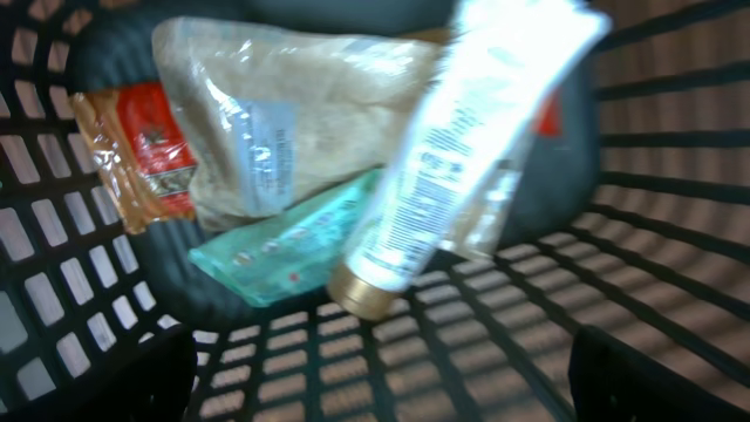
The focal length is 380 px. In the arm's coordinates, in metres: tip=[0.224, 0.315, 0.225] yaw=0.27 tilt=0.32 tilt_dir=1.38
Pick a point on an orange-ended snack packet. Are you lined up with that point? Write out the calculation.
Orange-ended snack packet: pixel (144, 162)
Going straight down, the gripper lands at: (339, 218)
Offset right in the image ≈ -0.130 m
Offset up in the image ≈ 0.037 m
Image right, in the arm's axes = (cos(yaw), sin(yaw)) = (cos(0.27), sin(0.27)) = (0.964, 0.267)
Image up, in the arm's axes = (-sin(yaw), cos(yaw)) = (-0.267, 0.964)
Move = offset right × image right + offset up × image up = -0.130 × (0.964, 0.267) + 0.037 × (-0.267, 0.964) = (-0.135, 0.001) m
Target = tip + move = (0.224, 0.315) + (-0.135, 0.001) = (0.089, 0.316) m
Distance to move = √((-0.135)² + 0.001²) = 0.135 m
Lined up (within 0.02 m)? 0.135 ≥ 0.02, so no
